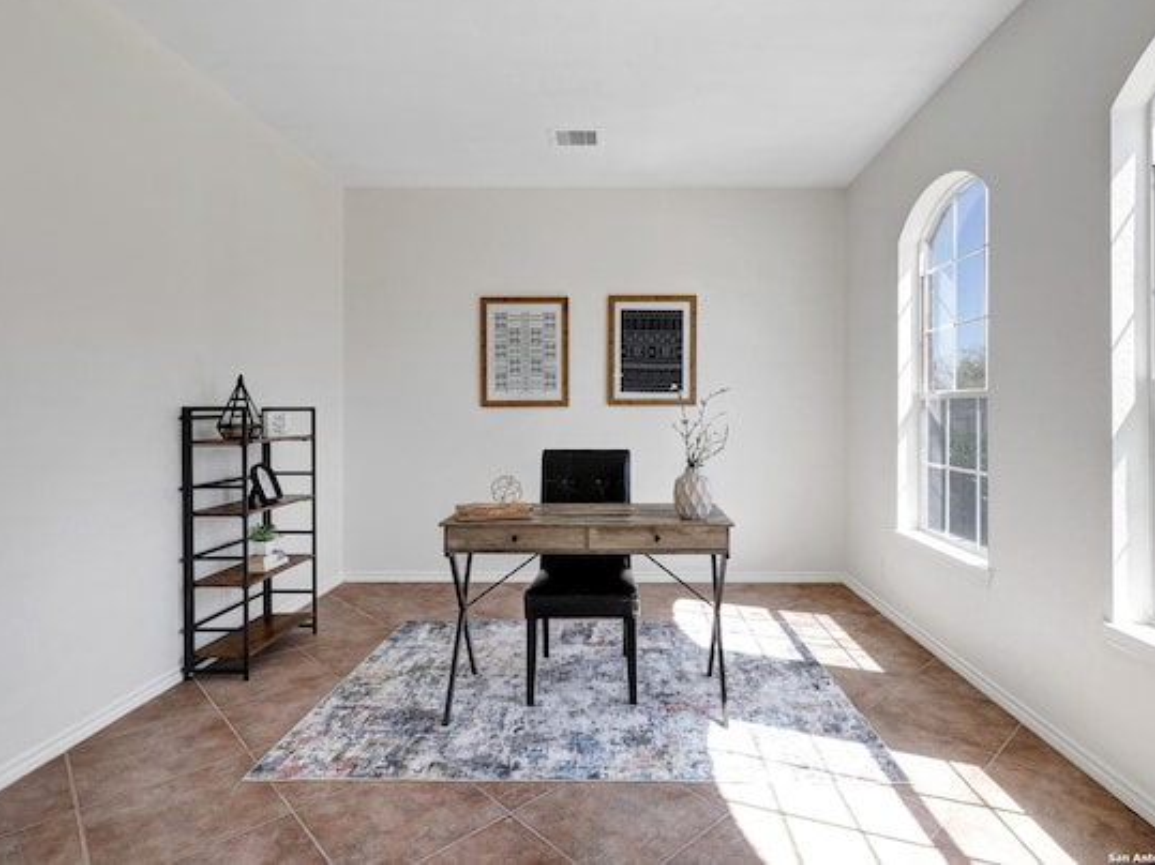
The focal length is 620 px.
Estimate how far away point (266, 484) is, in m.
3.109
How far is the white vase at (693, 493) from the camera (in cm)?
252.0
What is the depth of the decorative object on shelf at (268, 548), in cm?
307.3
